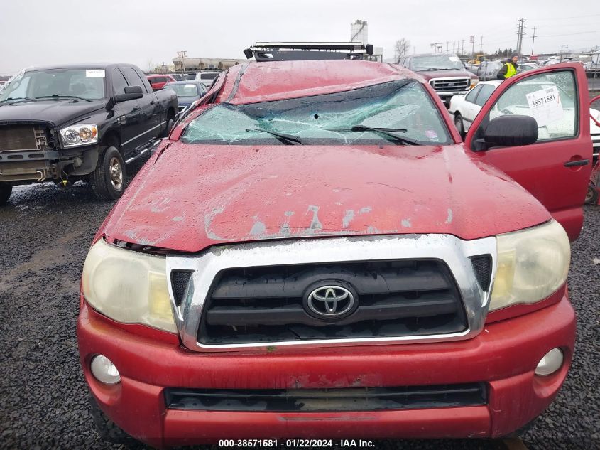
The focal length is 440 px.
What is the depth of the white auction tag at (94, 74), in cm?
664.1
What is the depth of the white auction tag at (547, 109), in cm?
330.7
